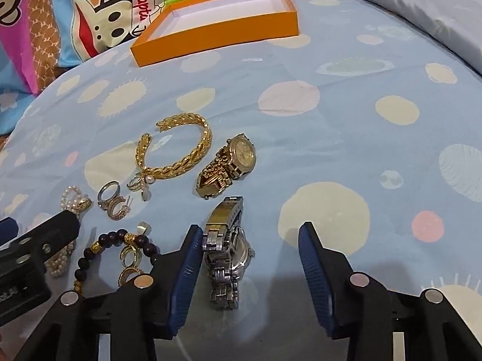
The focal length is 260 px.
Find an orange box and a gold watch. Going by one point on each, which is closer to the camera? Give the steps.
Orange box: pixel (261, 17), depth ~ 25.8 cm
Gold watch: pixel (233, 163), depth ~ 15.1 cm
Compare the depths: 15.1 < 25.8
Answer: gold watch
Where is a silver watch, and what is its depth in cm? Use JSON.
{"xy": [228, 253], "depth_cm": 11.8}
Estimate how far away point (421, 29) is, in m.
0.253
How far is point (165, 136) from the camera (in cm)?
19.7
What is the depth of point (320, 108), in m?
0.186
